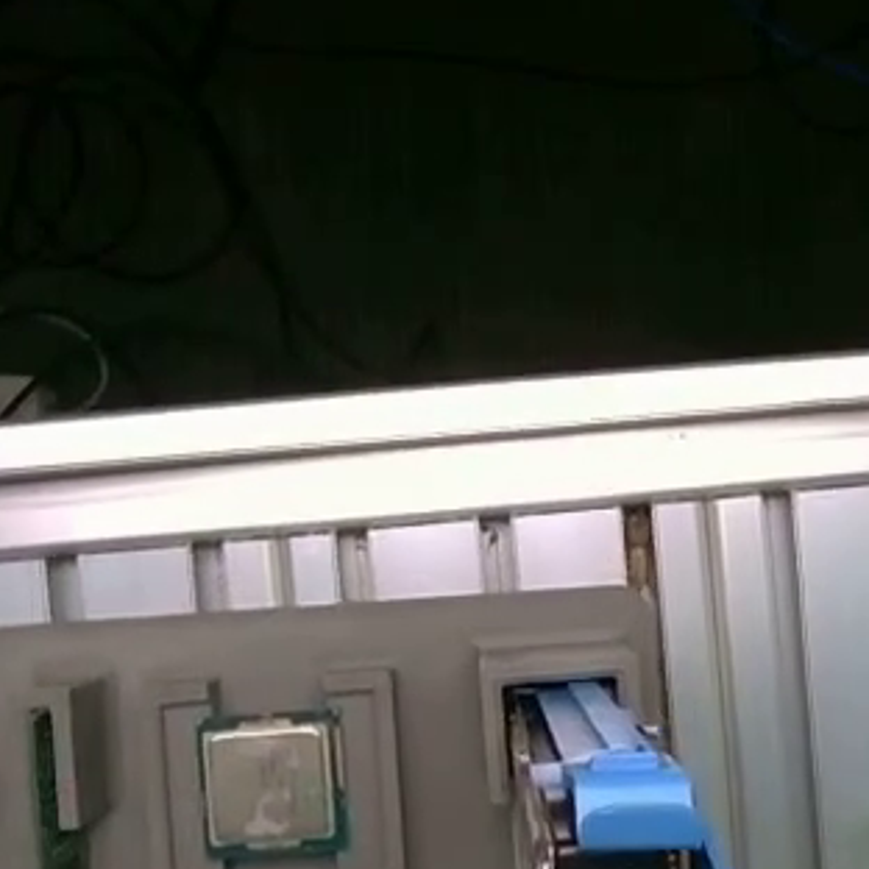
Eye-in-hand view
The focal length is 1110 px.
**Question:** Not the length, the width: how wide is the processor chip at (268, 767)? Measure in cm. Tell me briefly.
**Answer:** Something like 3.4 cm.

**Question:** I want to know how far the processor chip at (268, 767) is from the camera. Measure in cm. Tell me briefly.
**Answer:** Somewhere near 28.4 cm.

